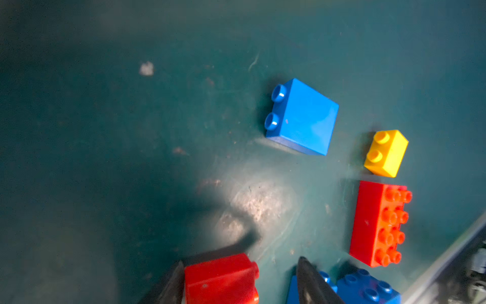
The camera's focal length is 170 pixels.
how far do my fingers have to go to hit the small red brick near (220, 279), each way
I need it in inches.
0.4in left / 0.2in down / 0.3in back.
